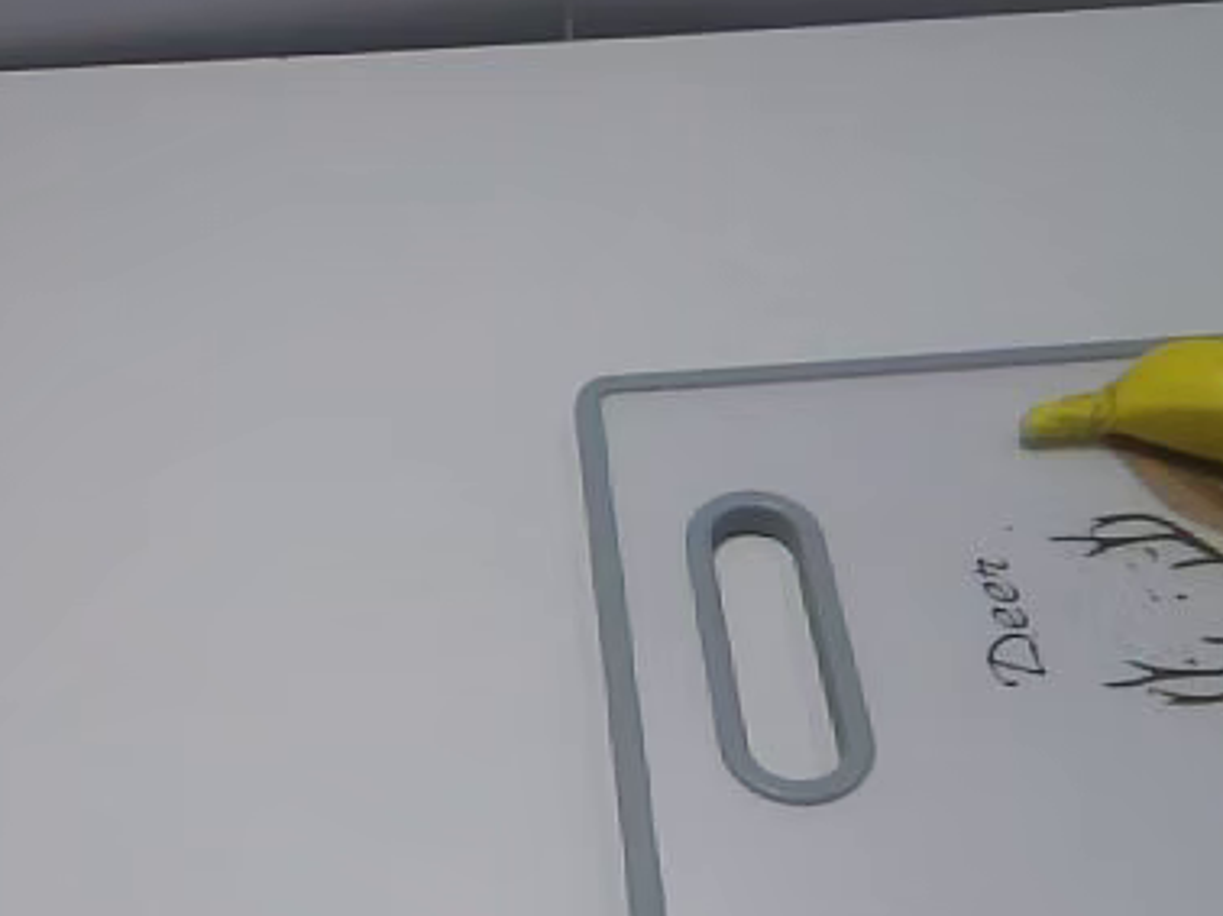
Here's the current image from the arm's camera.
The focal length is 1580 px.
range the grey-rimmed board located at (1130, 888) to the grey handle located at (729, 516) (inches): 6.2
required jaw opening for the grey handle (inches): 1.6
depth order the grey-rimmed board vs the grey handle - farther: grey handle
